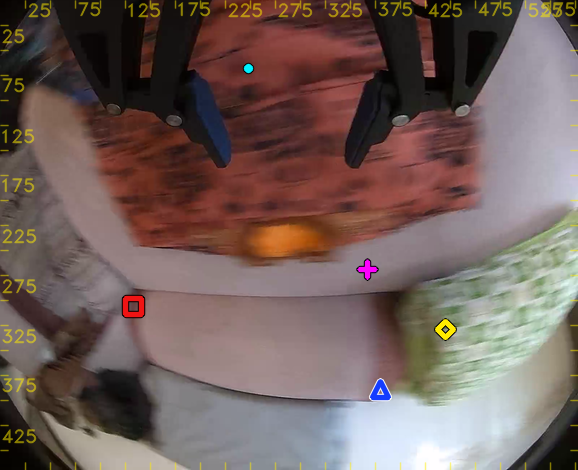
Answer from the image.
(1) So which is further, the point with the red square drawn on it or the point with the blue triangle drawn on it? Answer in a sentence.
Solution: Comparing the point with the blue triangle drawn on it and the point with the red square drawn on it, the more distant object is the point with the red square drawn on it.
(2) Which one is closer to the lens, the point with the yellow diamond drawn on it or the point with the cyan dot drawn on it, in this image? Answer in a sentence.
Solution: Between the point with the yellow diamond drawn on it and the point with the cyan dot drawn on it, the lens is nearest to the point with the cyan dot drawn on it.
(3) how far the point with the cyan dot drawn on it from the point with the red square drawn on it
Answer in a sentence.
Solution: In the real scene, the point with the cyan dot drawn on it and the point with the red square drawn on it are separated by 698 millimeters, point to point.
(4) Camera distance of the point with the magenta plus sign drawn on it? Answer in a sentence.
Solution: Seen from the camera, the point with the magenta plus sign drawn on it lies at a depth of 342 millimeters.
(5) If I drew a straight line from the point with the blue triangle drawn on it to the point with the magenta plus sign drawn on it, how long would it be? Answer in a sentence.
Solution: Straight-line distance, the point with the blue triangle drawn on it to the point with the magenta plus sign drawn on it: 277 millimeters.
